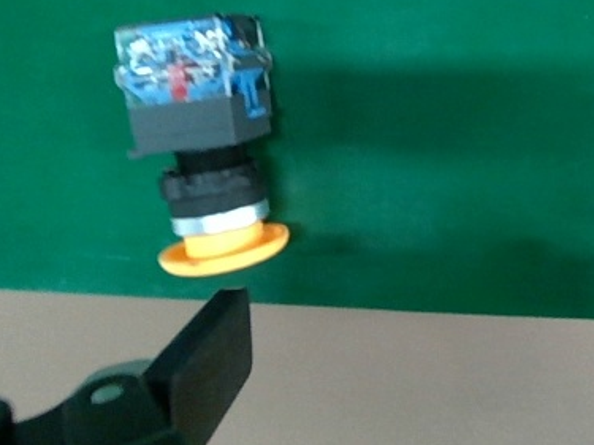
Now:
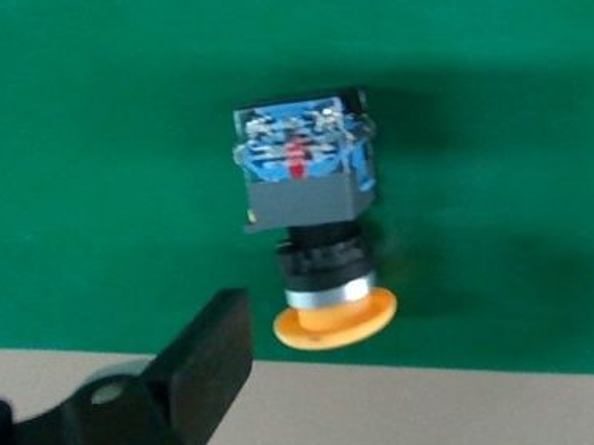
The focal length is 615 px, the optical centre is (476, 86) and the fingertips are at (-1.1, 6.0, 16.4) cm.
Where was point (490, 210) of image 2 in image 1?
[393, 145]
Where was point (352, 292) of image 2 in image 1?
[238, 219]
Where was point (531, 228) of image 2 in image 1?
[437, 164]
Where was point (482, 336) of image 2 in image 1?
[384, 274]
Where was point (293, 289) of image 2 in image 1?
[177, 215]
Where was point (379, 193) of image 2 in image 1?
[277, 127]
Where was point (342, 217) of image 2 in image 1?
[225, 142]
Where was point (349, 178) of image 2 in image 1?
[230, 101]
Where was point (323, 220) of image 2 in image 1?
[207, 145]
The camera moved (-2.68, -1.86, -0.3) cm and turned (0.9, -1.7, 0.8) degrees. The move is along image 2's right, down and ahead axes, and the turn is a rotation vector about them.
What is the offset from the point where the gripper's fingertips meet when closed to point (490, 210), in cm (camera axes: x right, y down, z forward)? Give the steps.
Same point in image 1: (393, 145)
Lens distortion: small
Without the rotation = (393, 145) rotated by (-0.9, 1.7, -0.8) degrees = (412, 156)
Disparity in x = 412 - 490 = -78 px
Pixels from centre = 412 - 476 = -64 px
Depth = (focal length × move right - pixels from centre × move ahead) / disparity = (615 × (-2.68) - (-64) × (-0.3)) / (-78) = (-1648.2 - 19.2) / (-78) = -1667.4 / (-78) = 21.4 cm
Right of the camera = (x - centre x) × depth / focal length = (490 - 476) × 21.4 / 615 = 0.5 cm
Down from the camera = (y - centre y) × depth / focal length = (210 - 86) × 21.4 / 615 = 4.3 cm
From the fingertips = (right, down, depth) - fingertips = (0.5, 4.3, 21.4) - (-1.1, 6.0, 16.4) = (1.6, -1.7, 5.0) cm
Would closing now pinch that exact spot? no
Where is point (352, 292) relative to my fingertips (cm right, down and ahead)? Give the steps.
Same point in image 1: (238, 219)
Lens distortion: small
Without the rotation = (238, 219) rotated by (-0.9, 1.7, -0.8) degrees = (260, 231)
Disparity in x = 260 - 352 = -92 px
Pixels from centre = 260 - 476 = -216 px
Depth = (focal length × move right - pixels from centre × move ahead) / disparity = (615 × (-2.68) - (-216) × (-0.3)) / (-92) = (-1648.2 - 64.8) / (-92) = -1713 / (-92) = 18.6 cm
Right of the camera = (x - centre x) × depth / focal length = (352 - 476) × 18.6 / 615 = -3.8 cm
Down from the camera = (y - centre y) × depth / focal length = (292 - 86) × 18.6 / 615 = 6.2 cm
From the fingertips = (right, down, depth) - fingertips = (-3.8, 6.2, 18.6) - (-1.1, 6.0, 16.4) = (-2.7, 0.2, 2.2) cm
Would closing now pinch that exact spot? no
